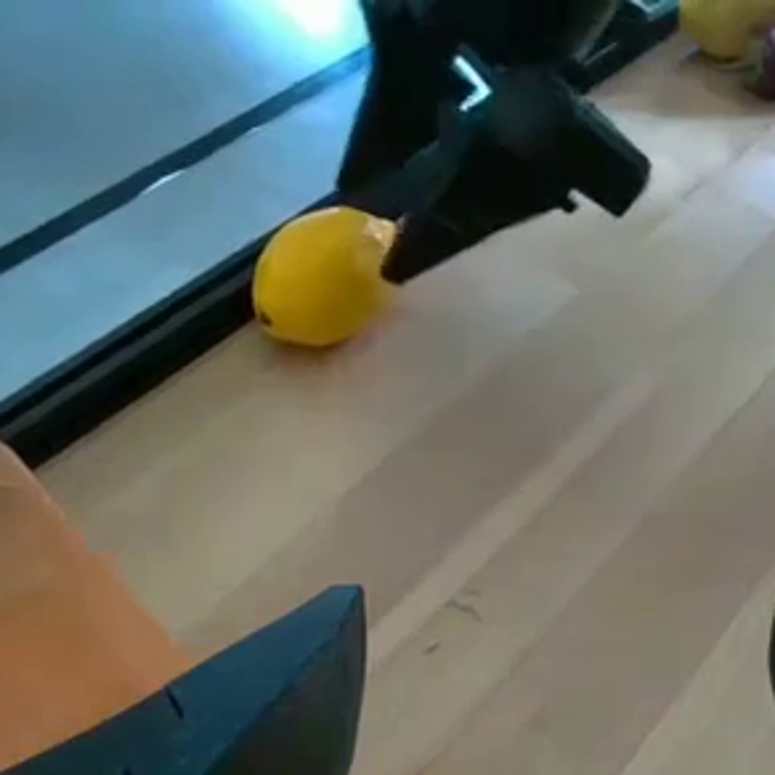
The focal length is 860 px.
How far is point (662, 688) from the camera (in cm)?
28.7
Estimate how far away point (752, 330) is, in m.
0.39
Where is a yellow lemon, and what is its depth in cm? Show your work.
Location: (322, 293)
Endpoints: (315, 346), (328, 212)
Apparent size = sqrt((328 - 315)^2 + (346 - 212)^2) = 135 px
Actual size ≈ 5.5 cm
Distance from the camera = focal length * actual size / apparent size = 860 * 5.5 / 135 = 35.0 cm
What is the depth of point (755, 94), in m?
0.51
